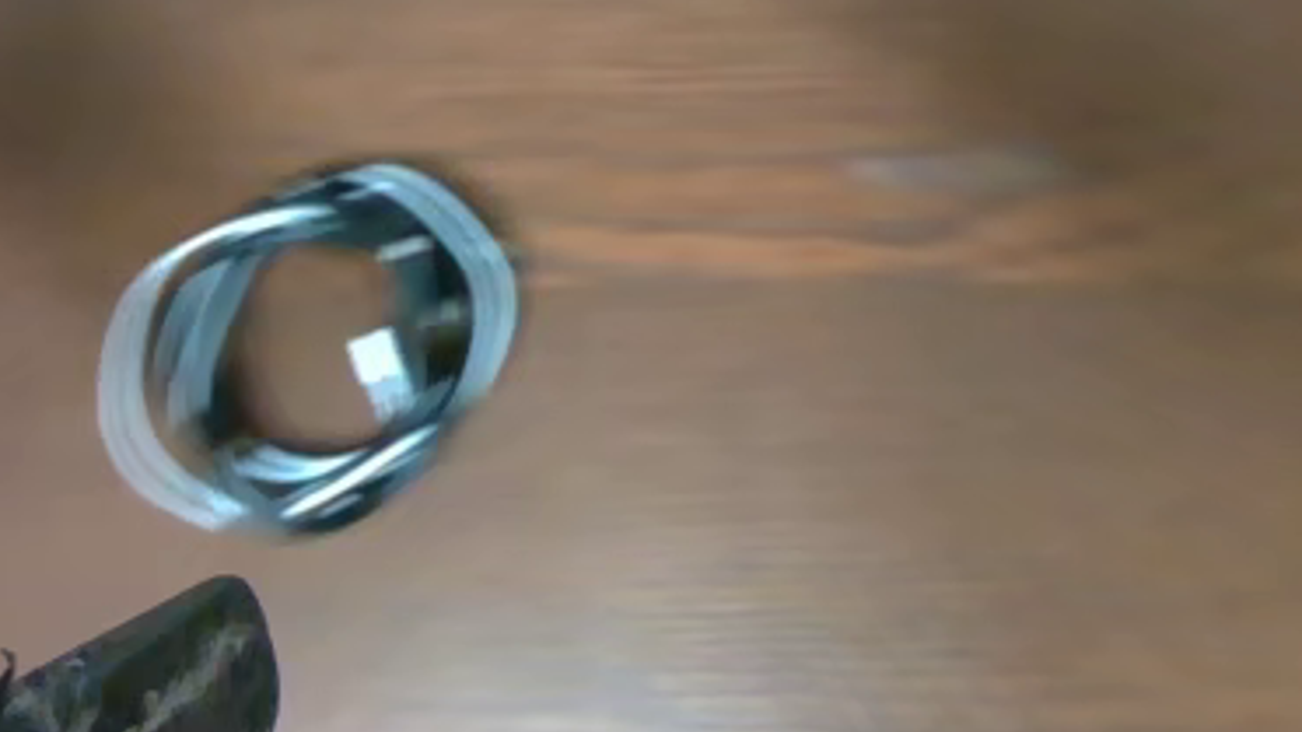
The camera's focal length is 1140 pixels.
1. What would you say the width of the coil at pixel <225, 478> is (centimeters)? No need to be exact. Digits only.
16
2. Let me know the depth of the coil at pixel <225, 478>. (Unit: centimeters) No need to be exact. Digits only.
41
